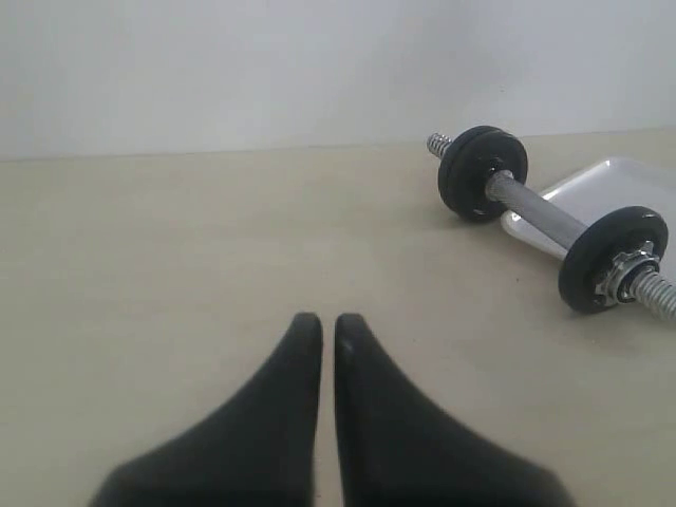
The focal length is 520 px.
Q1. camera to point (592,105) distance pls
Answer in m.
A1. 0.721 meters.

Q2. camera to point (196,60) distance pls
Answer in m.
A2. 0.604 meters.

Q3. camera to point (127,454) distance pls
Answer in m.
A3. 0.305 meters.

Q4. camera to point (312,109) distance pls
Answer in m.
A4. 0.664 meters.

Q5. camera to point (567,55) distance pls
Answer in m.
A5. 0.670 meters.

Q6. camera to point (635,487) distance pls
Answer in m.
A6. 0.296 meters.

